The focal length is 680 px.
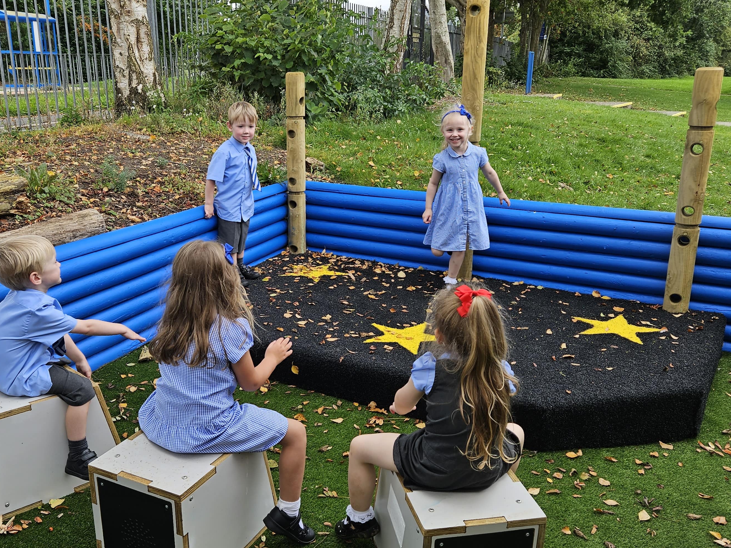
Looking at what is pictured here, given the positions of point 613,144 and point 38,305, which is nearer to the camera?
point 38,305

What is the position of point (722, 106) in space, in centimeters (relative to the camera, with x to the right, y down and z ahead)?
(960, -451, 1880)

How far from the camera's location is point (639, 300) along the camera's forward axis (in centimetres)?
549

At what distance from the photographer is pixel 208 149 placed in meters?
7.97

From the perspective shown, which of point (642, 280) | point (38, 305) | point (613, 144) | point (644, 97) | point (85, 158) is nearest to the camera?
point (38, 305)

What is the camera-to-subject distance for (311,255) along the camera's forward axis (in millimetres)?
6650

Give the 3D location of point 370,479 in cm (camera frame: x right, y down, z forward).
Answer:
(2, 87, 284)

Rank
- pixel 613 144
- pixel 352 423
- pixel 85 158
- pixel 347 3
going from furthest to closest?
1. pixel 347 3
2. pixel 613 144
3. pixel 85 158
4. pixel 352 423

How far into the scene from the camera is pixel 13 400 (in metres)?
2.98

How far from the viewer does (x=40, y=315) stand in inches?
118

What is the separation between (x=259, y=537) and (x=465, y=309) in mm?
1461

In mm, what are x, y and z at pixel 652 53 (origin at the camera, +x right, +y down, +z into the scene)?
(13744, -10611, 33434)

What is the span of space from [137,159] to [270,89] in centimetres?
315

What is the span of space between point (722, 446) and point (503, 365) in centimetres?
219

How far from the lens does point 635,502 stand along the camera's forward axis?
3.37 m

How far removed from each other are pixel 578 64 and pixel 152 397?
31.2m

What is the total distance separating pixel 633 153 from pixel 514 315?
18.1ft

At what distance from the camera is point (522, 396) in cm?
382

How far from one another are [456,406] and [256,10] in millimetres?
9123

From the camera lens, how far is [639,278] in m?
5.47

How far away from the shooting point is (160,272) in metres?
5.07

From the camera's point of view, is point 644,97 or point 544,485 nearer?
point 544,485

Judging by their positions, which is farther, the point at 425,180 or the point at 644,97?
the point at 644,97
